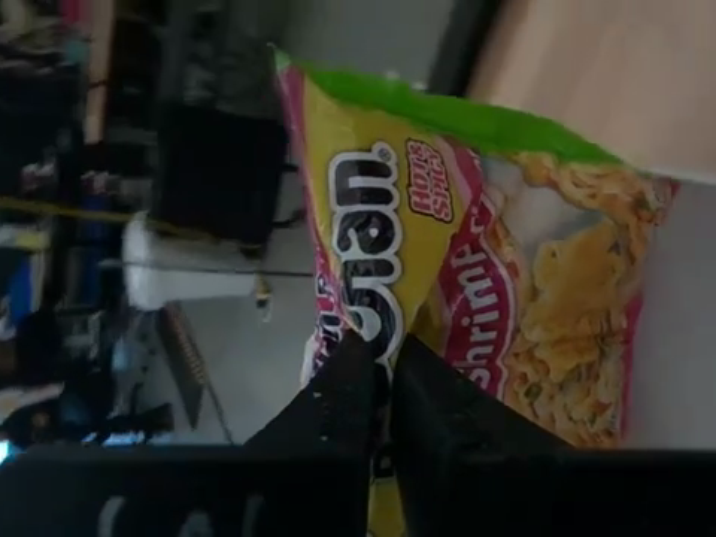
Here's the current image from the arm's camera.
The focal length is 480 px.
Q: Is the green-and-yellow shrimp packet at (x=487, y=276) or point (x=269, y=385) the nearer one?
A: Pretty sure it's the green-and-yellow shrimp packet at (x=487, y=276).
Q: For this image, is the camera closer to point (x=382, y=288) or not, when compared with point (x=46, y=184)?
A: Yep
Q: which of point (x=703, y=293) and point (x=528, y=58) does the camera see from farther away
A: Looks like point (x=528, y=58).
